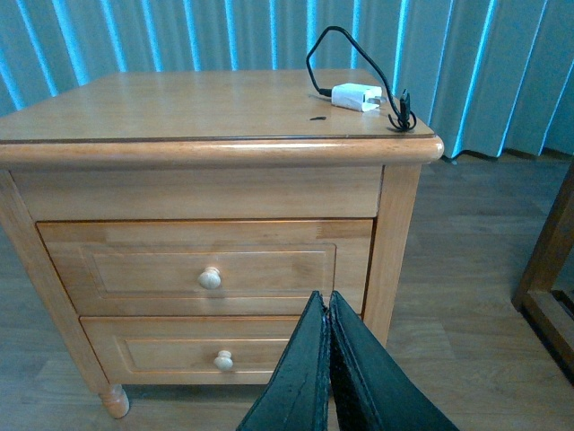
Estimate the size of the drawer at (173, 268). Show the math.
Real span ≈ 36.7 cm
Opposite edges: (58, 269), (367, 267)
Apparent span = √((367 - 58)² + (269 - 267)²) = 309 px
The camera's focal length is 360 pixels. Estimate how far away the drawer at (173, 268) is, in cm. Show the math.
Distance = focal length · real span / apparent span = 360 · 36.7 / 309 = 42.8 cm
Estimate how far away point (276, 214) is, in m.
0.379
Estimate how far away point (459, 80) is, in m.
1.378
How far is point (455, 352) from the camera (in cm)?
70.2
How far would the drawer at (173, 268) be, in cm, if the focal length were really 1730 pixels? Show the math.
Distance = focal length · real span / apparent span = 1730 · 36.7 / 309 = 205.5 cm
